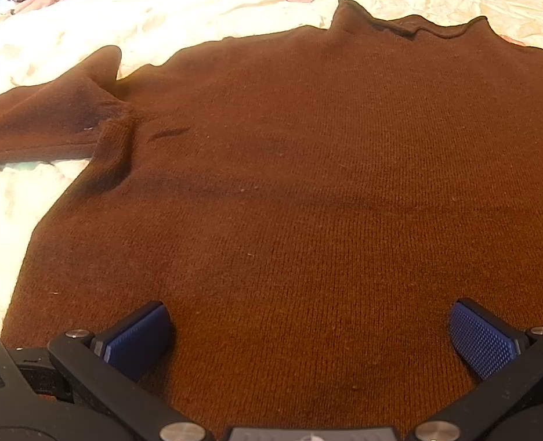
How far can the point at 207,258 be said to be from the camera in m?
0.166

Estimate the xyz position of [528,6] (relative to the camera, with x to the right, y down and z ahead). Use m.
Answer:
(0.355, -0.300, 0.478)

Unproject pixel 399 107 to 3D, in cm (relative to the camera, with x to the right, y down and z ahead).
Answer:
(7.7, -6.8, 24.8)

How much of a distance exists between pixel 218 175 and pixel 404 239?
0.297 feet

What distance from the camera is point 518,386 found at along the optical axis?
6.6 cm

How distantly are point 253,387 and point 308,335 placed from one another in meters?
0.025

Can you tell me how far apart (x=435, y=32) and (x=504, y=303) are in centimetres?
30.6

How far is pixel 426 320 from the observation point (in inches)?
5.45

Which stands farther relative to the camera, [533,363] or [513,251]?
[513,251]

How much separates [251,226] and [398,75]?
0.582 feet

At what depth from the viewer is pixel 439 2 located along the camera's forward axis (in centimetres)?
46.4

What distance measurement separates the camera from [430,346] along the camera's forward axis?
131mm

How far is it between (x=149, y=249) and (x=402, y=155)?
0.423 ft

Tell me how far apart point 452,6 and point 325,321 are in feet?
1.548

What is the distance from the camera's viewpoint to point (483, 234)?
0.166 meters

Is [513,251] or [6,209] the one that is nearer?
[513,251]

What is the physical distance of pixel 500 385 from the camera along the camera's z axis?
0.068m

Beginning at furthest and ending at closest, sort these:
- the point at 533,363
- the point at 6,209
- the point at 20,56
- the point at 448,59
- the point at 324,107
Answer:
the point at 20,56, the point at 448,59, the point at 324,107, the point at 6,209, the point at 533,363

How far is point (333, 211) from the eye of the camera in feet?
0.596

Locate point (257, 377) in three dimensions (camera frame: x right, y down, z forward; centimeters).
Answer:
(-0.5, 4.9, 12.9)

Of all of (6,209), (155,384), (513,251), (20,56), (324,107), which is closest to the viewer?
(155,384)

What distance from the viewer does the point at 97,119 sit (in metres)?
0.238
